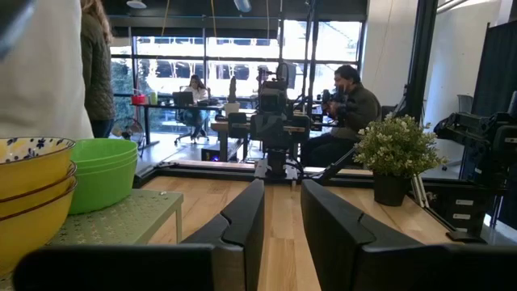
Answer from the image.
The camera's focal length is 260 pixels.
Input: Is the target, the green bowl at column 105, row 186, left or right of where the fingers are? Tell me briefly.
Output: I'd say left.
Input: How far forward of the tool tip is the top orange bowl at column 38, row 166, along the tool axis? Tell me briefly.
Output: Roughly 5.4 centimetres ahead of the tips.
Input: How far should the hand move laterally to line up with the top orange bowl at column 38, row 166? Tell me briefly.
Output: Looks like 15.1 centimetres to the left.
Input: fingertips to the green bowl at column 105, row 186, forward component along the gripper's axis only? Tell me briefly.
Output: Approximately 15.4 centimetres.
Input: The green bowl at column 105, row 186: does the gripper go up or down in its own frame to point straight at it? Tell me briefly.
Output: Shift down.
